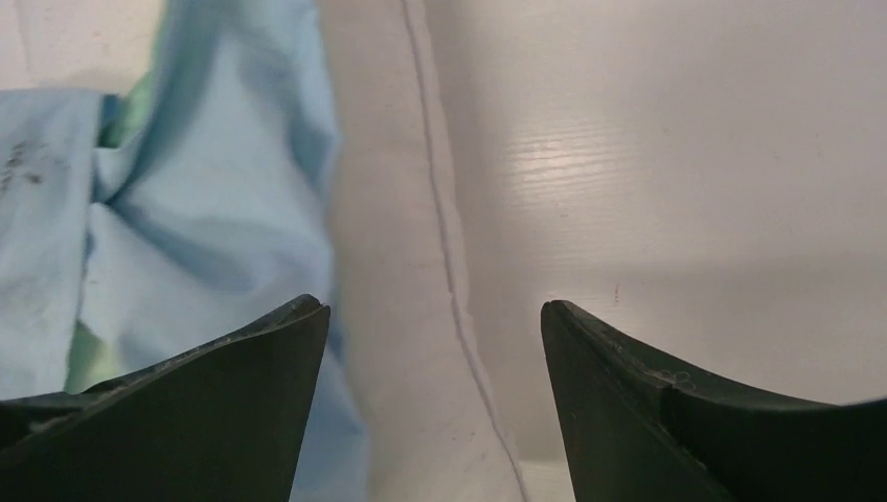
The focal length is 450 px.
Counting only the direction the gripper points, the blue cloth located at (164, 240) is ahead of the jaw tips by 0.050 m.
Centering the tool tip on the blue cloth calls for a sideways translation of 0.121 m to the left.
